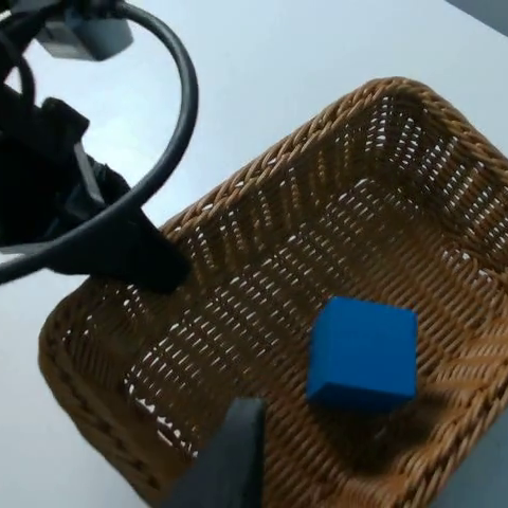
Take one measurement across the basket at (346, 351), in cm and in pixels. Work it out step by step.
Physical size ≈ 20.5 cm
Endpoints: (222, 183), (444, 483)
Apparent size = √((444 − 222)² + (483 − 183)²) = 373 px
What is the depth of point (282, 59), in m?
0.613
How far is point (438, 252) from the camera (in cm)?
47.1
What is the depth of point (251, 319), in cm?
43.7
